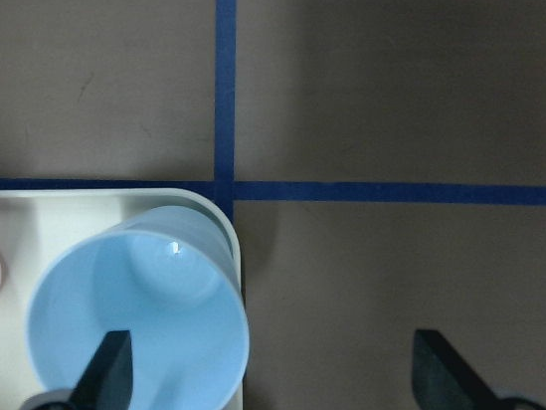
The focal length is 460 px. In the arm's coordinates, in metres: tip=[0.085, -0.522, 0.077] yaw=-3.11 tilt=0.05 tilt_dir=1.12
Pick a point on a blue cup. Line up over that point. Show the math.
Blue cup: at (155, 277)
Going straight down, the gripper lands at: (269, 262)
Error right in the image ≈ -0.057 m
Error up in the image ≈ -0.005 m
Image right, in the arm's axes = (cos(yaw), sin(yaw)) = (cos(-3.11), sin(-3.11)) = (-1.000, -0.032)
Image up, in the arm's axes = (-sin(yaw), cos(yaw)) = (0.032, -1.000)
Move = error right × image right + error up × image up = -0.057 × (-1.000, -0.032) + (-0.005) × (0.032, -1.000) = (0.057, 0.007) m
Target = tip + move = (0.085, -0.522) + (0.057, 0.007) = (0.142, -0.515) m
Length of the move = √(0.057² + 0.007²) = 0.057 m
Lined up before the move (within 0.02 m)? 0.057 ≥ 0.02, so no
